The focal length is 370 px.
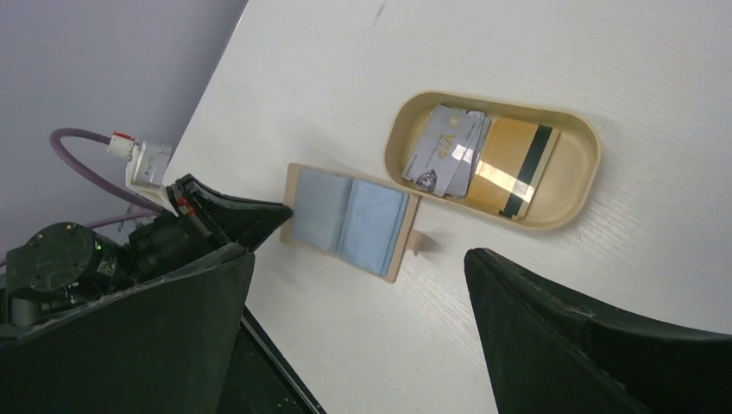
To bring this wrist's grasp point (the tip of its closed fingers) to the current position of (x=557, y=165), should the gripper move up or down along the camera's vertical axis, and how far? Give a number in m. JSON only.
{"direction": "up", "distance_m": 0.054}

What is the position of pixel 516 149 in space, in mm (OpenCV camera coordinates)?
(144, -52, 348)

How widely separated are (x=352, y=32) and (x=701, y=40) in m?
0.352

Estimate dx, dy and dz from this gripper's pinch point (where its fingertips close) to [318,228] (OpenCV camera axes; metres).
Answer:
(-0.053, 0.011, 0.316)

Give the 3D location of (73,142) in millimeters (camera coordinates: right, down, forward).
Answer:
(-473, -103, 602)

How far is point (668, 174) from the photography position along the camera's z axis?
0.956 ft

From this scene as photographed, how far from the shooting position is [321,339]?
17.68 inches

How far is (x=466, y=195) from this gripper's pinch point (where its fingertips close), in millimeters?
244

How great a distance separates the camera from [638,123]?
30.6cm

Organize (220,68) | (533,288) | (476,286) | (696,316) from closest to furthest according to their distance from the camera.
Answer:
(533,288) → (476,286) → (696,316) → (220,68)

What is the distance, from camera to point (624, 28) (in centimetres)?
31.9

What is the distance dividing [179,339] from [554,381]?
0.289 feet

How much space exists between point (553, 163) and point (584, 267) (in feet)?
0.309

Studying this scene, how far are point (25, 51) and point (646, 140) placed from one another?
744mm

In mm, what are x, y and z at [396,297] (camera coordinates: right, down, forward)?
(36, 100, 403)

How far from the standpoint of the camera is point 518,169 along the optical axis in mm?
345

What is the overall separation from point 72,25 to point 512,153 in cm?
62.0

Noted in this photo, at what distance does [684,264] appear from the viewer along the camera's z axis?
0.280 metres

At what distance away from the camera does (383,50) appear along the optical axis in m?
0.452

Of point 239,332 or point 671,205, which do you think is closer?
point 671,205

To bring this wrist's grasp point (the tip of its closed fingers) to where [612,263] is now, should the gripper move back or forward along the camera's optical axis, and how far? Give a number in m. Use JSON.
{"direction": "forward", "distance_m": 0.155}

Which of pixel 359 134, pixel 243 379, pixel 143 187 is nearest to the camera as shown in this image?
pixel 143 187

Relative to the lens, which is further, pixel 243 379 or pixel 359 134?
pixel 243 379

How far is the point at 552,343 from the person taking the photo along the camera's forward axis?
0.268 ft

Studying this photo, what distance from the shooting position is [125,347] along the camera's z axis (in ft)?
0.231

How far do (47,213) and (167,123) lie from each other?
249 millimetres

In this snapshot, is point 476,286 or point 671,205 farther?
point 671,205
